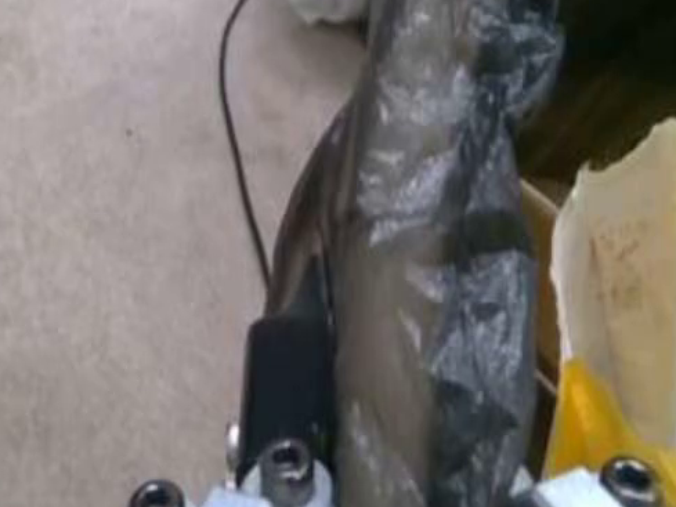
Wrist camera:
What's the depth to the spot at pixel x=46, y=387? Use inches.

20.3 inches

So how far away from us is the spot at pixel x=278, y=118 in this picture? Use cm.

77.7 centimetres

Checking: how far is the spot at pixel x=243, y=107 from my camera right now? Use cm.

77.6 centimetres

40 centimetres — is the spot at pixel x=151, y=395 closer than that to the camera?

No

